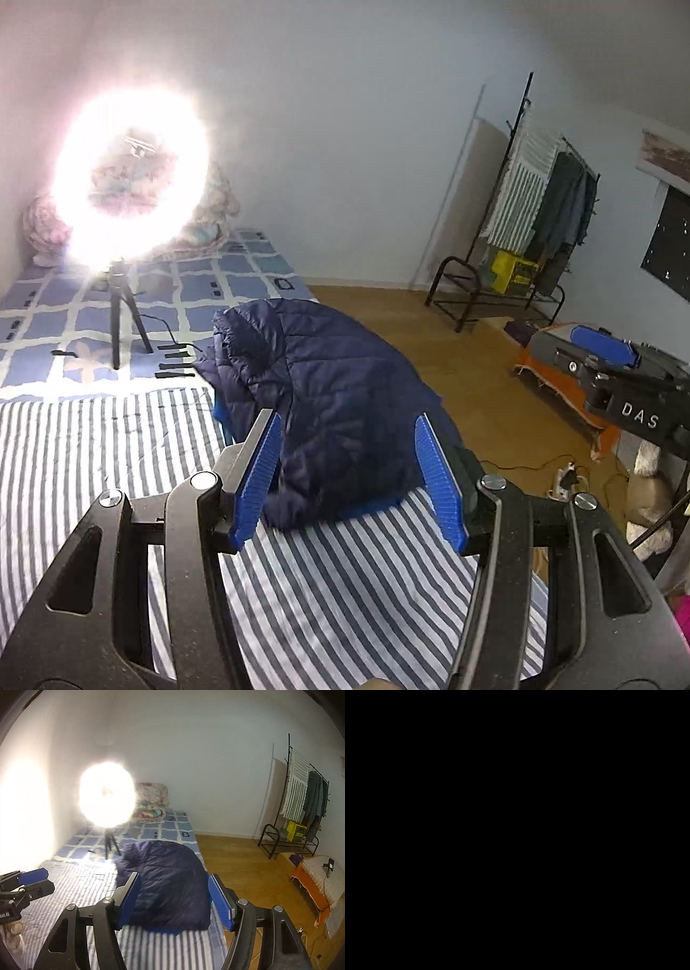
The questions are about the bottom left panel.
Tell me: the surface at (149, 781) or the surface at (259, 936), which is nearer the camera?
Between the surface at (259, 936) and the surface at (149, 781), the nearer to the camera turns out to be the surface at (259, 936).

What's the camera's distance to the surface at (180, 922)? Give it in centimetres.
The z-distance from the camera to the surface at (180, 922) is 29.7 centimeters.

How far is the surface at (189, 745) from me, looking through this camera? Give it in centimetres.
The camera depth at the surface at (189, 745) is 118.1 centimeters.

